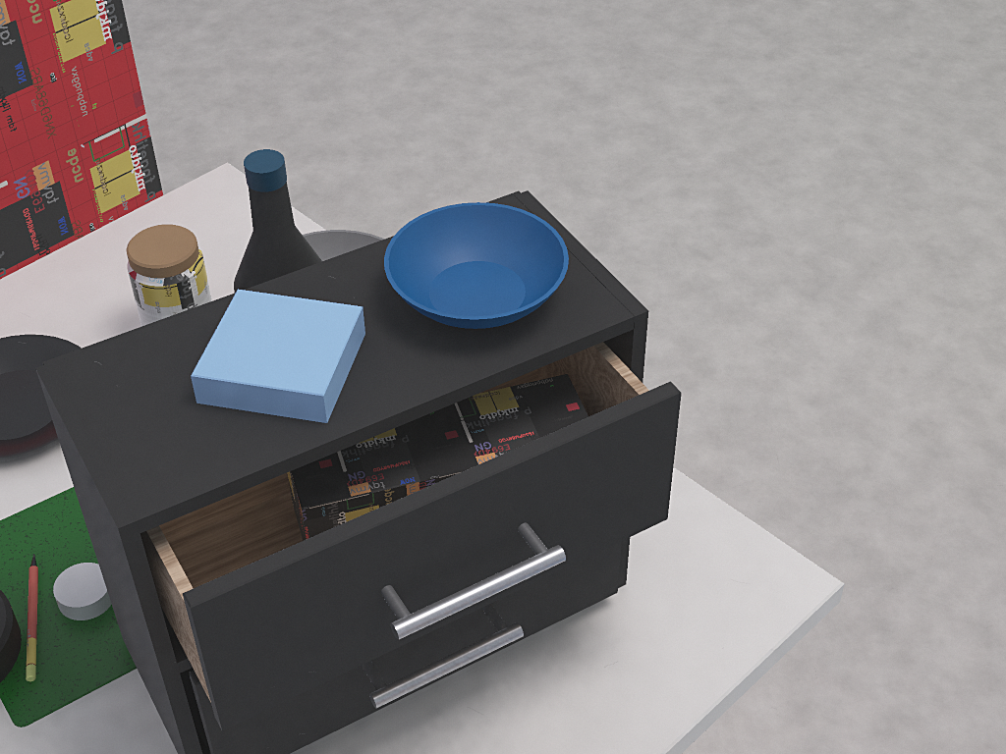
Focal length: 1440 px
range to the cap near (82,592) (inches):
44.4
3D distance between the box near (279,355) and the bowl near (475,264) (inches):
6.5
the bowl near (475,264) depth (from camera) (inches):
38.6
